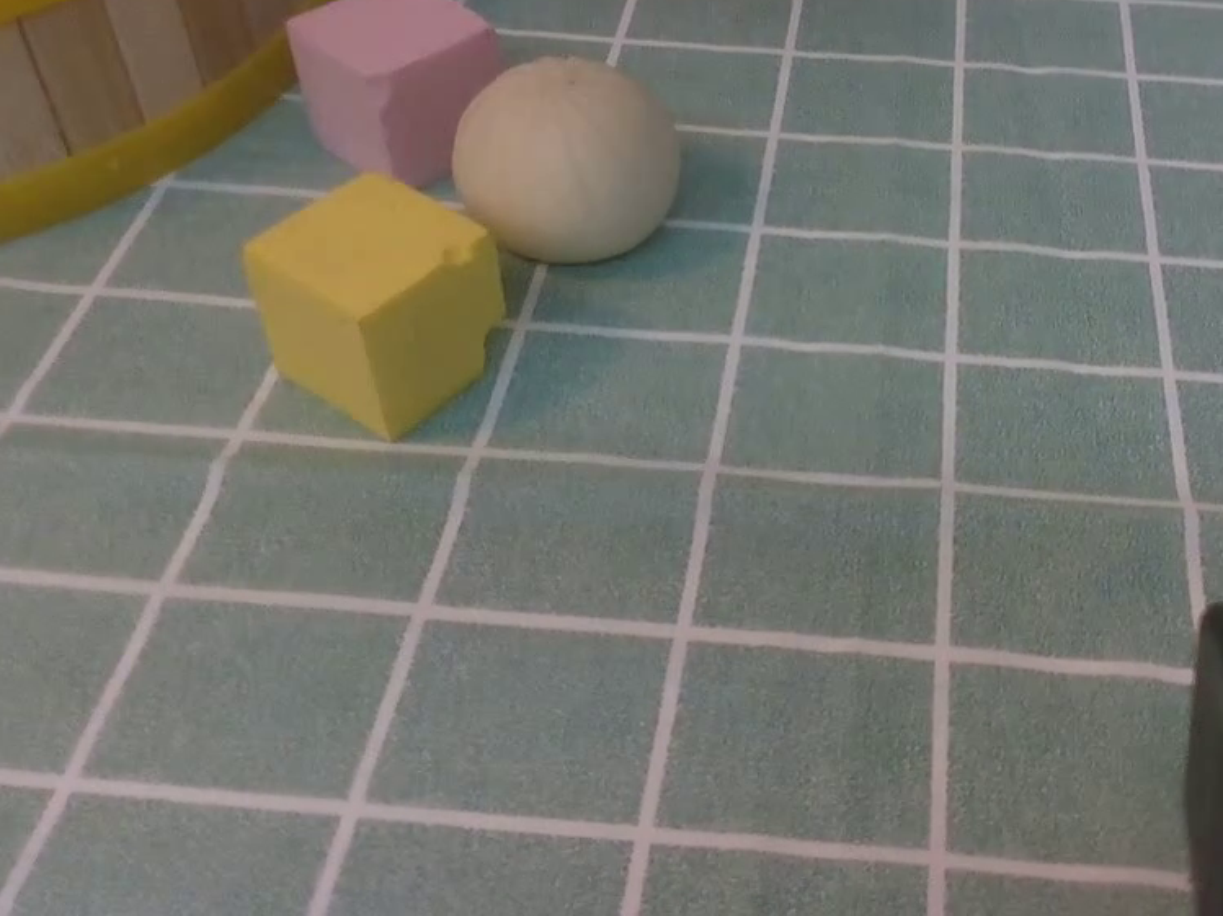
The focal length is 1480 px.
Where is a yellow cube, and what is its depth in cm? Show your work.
Pixel: (373, 268)
Endpoints: (321, 199), (444, 403)
Apparent span = sqrt((444 - 321)**2 + (403 - 199)**2) = 238 px
True span ~ 4.9 cm
Distance = focal length * true span / apparent span = 1480 * 4.9 / 238 = 30.5 cm
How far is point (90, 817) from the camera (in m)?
0.247
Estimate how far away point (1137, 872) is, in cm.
24.4
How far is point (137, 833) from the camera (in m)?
0.245
